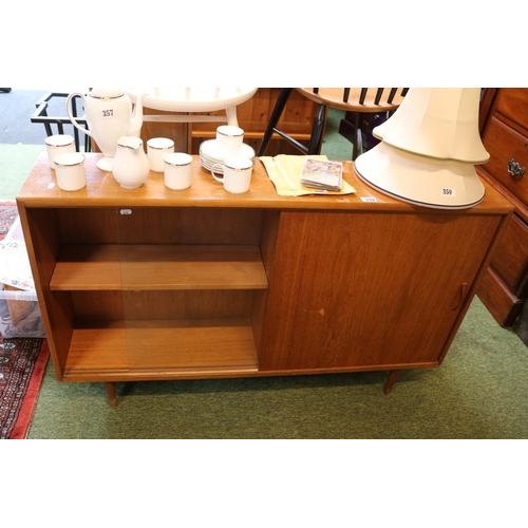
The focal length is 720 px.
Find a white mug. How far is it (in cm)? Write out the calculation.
Location: (234, 174)
Edges: (211, 171), (250, 176)
Size in pixels = √((250 - 211)² + (176 - 171)²) = 39 px
Actual size ≈ 9.9 cm
Distance from the camera = focal length · actual size / size in pixels = 720 · 9.9 / 39 = 182.8 cm
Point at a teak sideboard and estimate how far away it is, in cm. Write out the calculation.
Location: (245, 277)
Edges: (34, 272), (477, 281)
Size in pixels = √((477 - 34)² + (281 - 272)²) = 443 px
Actual size ≈ 126.4 cm
Distance from the camera = focal length · actual size / size in pixels = 720 · 126.4 / 443 = 205.4 cm
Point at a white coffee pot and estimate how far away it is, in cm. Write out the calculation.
Location: (109, 119)
Edges: (104, 88), (111, 169)
Size in pixels = √((111 - 104)² + (169 - 88)²) = 81 px
Actual size ≈ 19.9 cm
Distance from the camera = focal length · actual size / size in pixels = 720 · 19.9 / 81 = 176.9 cm
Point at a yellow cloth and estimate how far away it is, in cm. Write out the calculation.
Location: (293, 175)
Edges: (260, 158), (352, 193)
Size in pixels = √((352 - 260)² + (193 - 158)²) = 98 px
Actual size ≈ 26.1 cm
Distance from the camera = focal length · actual size / size in pixels = 720 · 26.1 / 98 = 191.8 cm
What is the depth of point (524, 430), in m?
2.24
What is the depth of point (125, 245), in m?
2.09
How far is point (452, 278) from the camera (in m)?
2.04
